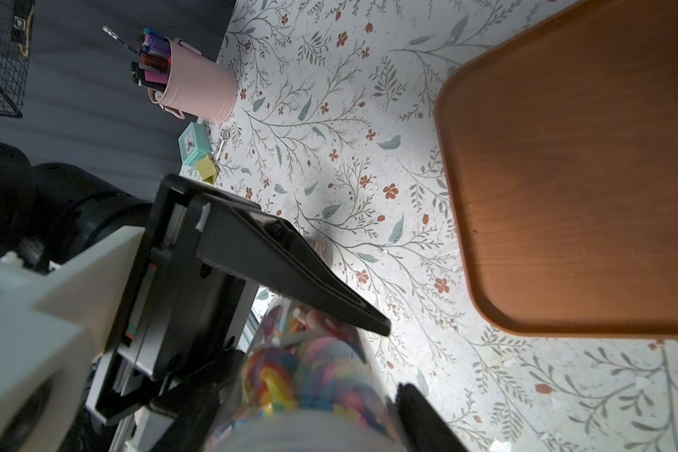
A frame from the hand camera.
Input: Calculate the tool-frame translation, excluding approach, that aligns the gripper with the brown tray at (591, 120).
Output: right: 7.8 inches and up: 2.5 inches
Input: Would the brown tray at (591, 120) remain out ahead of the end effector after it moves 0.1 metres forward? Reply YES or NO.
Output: YES
